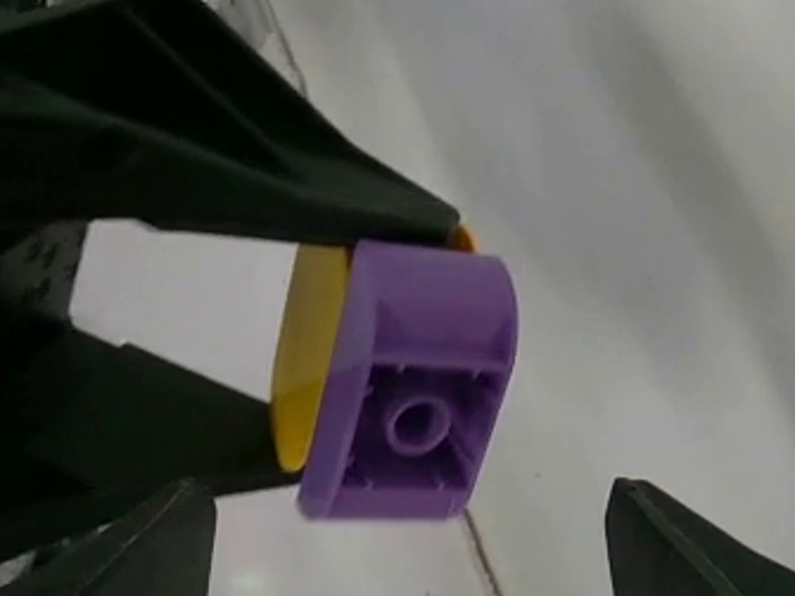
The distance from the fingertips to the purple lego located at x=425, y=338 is 0.040 m.
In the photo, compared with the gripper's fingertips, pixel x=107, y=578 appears lower.
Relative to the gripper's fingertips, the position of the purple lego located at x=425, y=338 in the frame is higher.
